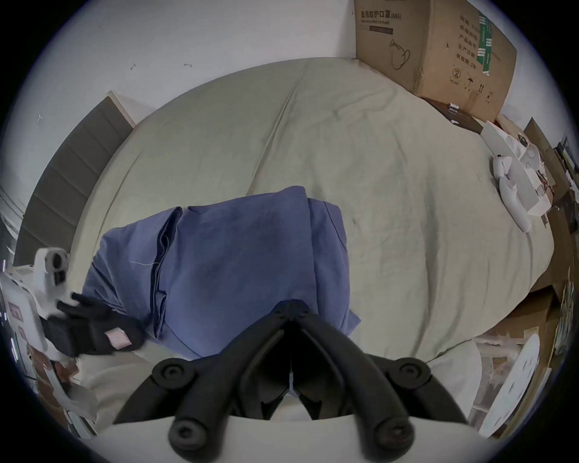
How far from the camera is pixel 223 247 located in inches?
7.17

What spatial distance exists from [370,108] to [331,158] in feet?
0.669

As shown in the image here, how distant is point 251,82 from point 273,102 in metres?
0.272

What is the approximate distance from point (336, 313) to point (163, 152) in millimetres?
500

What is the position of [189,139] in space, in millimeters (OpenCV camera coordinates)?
(-241, -223, 328)

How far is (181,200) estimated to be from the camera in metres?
0.240

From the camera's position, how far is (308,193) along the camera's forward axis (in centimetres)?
20.6

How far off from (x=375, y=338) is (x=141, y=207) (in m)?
0.431

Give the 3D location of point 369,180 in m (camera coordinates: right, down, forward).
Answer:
(0.104, -0.067, 0.202)

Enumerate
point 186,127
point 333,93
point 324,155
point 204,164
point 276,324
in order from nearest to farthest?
point 276,324 → point 324,155 → point 204,164 → point 333,93 → point 186,127

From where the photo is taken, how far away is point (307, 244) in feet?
0.514

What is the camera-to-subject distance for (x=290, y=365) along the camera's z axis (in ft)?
0.271

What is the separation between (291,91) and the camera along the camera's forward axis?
0.352 m

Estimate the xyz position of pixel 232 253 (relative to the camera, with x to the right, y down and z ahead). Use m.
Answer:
(-0.062, 0.024, 0.176)

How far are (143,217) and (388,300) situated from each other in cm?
39.9

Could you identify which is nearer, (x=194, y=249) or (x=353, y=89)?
(x=194, y=249)

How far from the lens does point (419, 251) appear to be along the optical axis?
15.5cm

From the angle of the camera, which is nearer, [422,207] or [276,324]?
[276,324]

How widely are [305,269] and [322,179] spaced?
4.88 inches

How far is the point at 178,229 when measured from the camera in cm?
20.3

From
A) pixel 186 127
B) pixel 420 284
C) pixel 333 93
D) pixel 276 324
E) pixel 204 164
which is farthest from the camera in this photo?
pixel 186 127

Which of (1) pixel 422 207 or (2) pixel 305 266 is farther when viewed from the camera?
(1) pixel 422 207

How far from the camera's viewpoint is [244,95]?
390 mm
